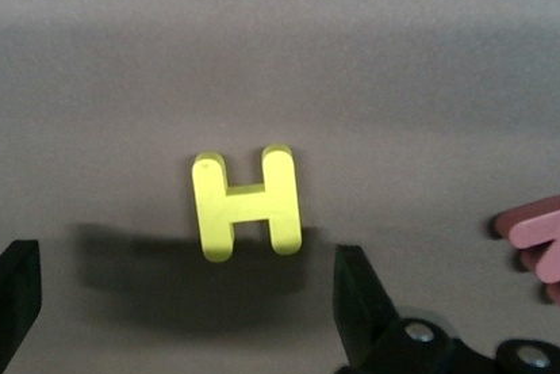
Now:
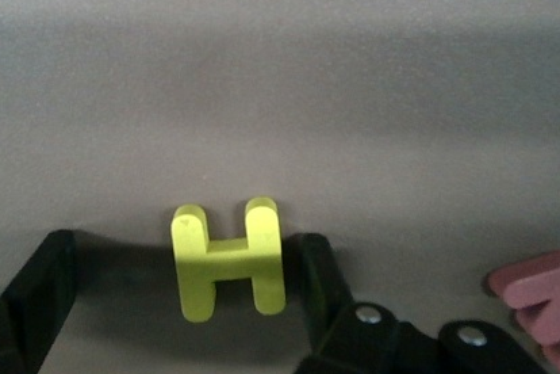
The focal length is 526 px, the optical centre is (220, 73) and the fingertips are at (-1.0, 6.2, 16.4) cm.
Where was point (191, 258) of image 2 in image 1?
[211, 200]
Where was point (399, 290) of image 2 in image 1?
[410, 234]
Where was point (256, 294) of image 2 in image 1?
[273, 235]
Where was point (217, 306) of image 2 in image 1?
[235, 249]
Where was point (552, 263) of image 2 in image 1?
[555, 205]
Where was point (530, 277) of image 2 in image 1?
[534, 218]
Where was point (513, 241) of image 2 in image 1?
[518, 185]
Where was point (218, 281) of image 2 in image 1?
[236, 222]
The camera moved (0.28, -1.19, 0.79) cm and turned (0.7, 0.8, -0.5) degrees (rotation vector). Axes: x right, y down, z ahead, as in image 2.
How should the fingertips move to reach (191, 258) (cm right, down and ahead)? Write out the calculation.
Same point in image 1: (211, 200)
Lens distortion: small
Without the rotation = (211, 200) rotated by (-0.7, -0.8, 0.5) degrees = (202, 207)
Disparity in y = 207 - 258 = -51 px
Pixels from centre = 207 - 73 = 134 px
Depth = (focal length × move down - pixels from centre × move ahead) / disparity = (526 × (-1.19) - 134 × 0.79) / (-51) = (-625.94 - 105.86) / (-51) = -731.8 / (-51) = 14.3 cm
Right of the camera = (x - centre x) × depth / focal length = (191 - 220) × 14.3 / 526 = -0.8 cm
Down from the camera = (y - centre y) × depth / focal length = (258 - 73) × 14.3 / 526 = 5.0 cm
Offset = (right, down, depth) - fingertips = (-0.8, 5.0, 14.3) - (-1.0, 6.2, 16.4) = (0.2, -1.2, -2.1) cm
Is that point where the fingertips would close? maybe
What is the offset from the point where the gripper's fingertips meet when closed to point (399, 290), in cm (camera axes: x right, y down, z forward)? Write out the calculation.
Same point in image 1: (410, 234)
Lens distortion: small
Without the rotation = (410, 234) rotated by (-0.7, -0.8, 0.5) degrees = (401, 242)
Disparity in y = 242 - 290 = -48 px
Pixels from centre = 242 - 73 = 169 px
Depth = (focal length × move down - pixels from centre × move ahead) / disparity = (526 × (-1.19) - 169 × 0.79) / (-48) = (-625.94 - 133.51) / (-48) = -759.45 / (-48) = 15.8 cm
Right of the camera = (x - centre x) × depth / focal length = (399 - 220) × 15.8 / 526 = 5.4 cm
Down from the camera = (y - centre y) × depth / focal length = (290 - 73) × 15.8 / 526 = 6.5 cm
Offset = (right, down, depth) - fingertips = (5.4, 6.5, 15.8) - (-1.0, 6.2, 16.4) = (6.4, 0.3, -0.6) cm
Is that point where the fingertips would close? no
